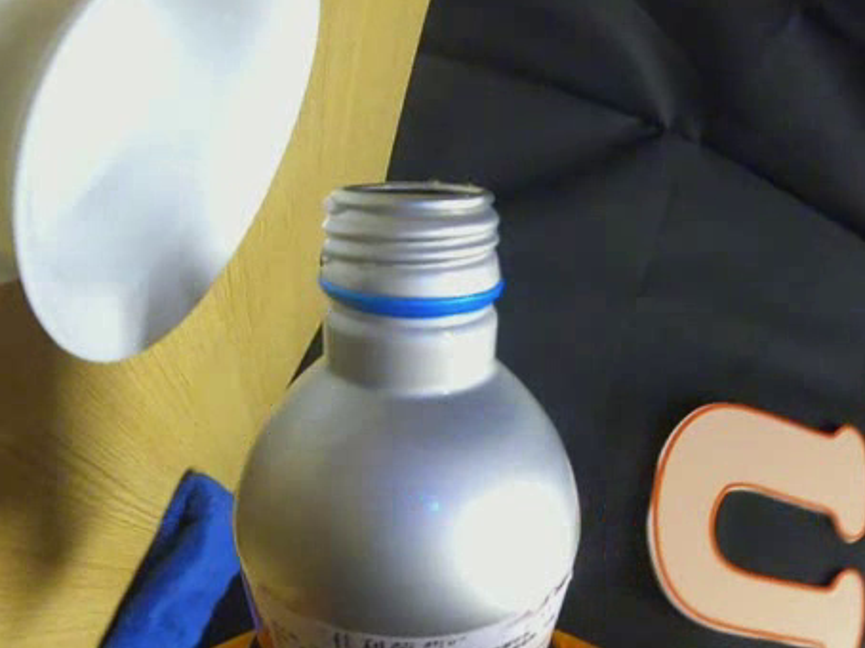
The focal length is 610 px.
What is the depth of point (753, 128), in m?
0.628
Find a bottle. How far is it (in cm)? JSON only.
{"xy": [404, 523], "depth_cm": 8.1}
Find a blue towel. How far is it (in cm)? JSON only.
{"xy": [193, 565], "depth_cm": 38.4}
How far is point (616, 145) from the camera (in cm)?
64.2
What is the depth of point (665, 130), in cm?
65.1
